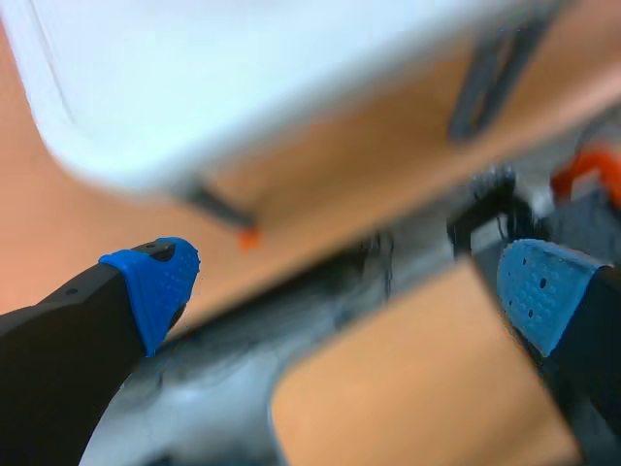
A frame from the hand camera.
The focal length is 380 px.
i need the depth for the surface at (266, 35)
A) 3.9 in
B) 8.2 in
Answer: B
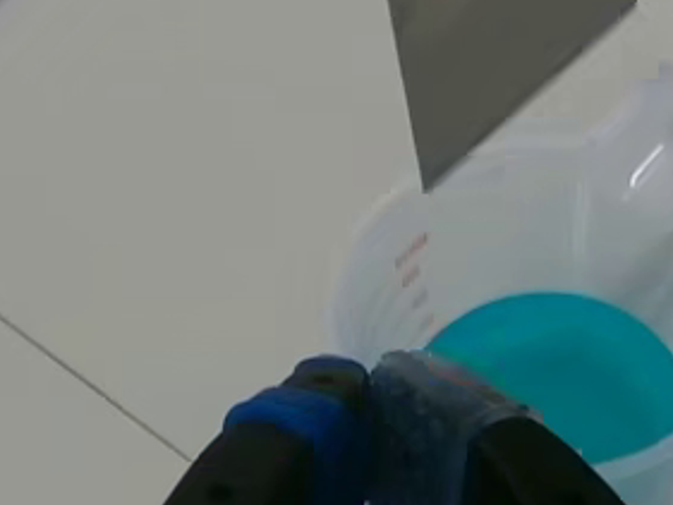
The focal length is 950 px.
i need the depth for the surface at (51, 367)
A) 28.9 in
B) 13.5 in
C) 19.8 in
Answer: B
